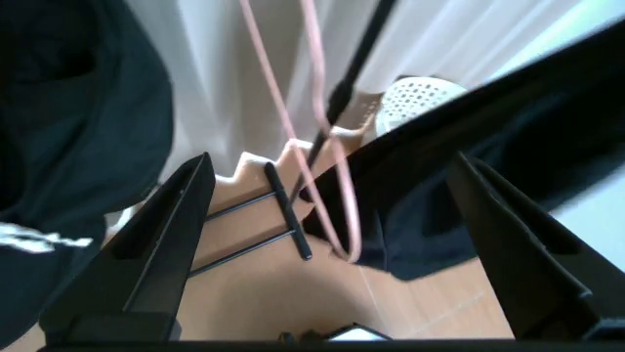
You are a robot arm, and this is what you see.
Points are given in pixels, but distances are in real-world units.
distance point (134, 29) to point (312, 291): 99 centimetres
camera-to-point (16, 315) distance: 38 centimetres
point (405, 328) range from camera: 114 centimetres
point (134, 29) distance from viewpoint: 37 centimetres
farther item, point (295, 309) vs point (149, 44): Point (295, 309)
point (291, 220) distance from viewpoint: 118 centimetres
